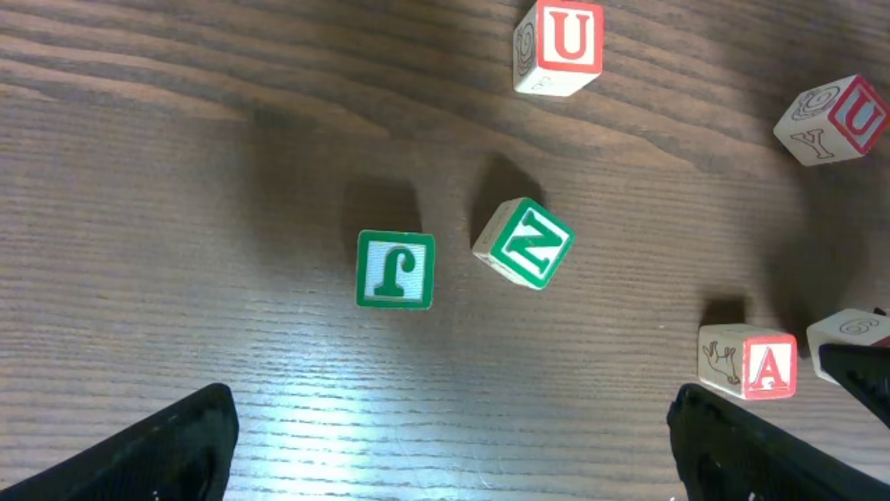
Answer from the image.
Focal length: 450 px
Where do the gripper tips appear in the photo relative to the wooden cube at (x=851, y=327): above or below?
below
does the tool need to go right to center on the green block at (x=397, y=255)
no
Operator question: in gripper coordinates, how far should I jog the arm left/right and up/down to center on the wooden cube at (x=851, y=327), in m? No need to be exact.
right by 0.20 metres, down by 0.06 metres
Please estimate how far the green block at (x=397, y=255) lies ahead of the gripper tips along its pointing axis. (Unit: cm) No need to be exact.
9 centimetres
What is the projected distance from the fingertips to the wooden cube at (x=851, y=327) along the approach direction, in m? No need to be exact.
0.12 metres
